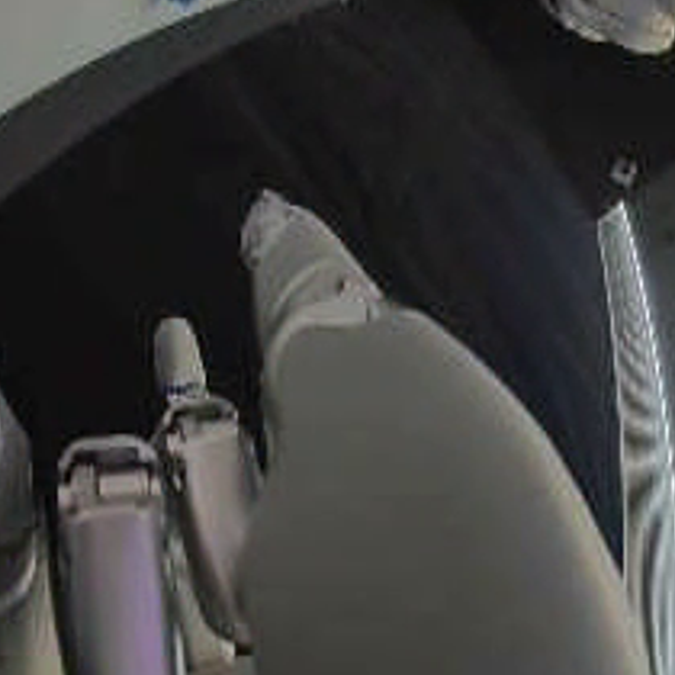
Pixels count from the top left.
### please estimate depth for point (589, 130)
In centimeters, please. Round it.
223

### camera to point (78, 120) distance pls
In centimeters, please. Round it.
25

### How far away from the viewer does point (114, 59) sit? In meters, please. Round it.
0.25

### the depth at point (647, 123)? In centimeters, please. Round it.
207

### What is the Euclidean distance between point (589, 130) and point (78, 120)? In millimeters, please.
2724

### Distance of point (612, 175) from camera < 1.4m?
nope

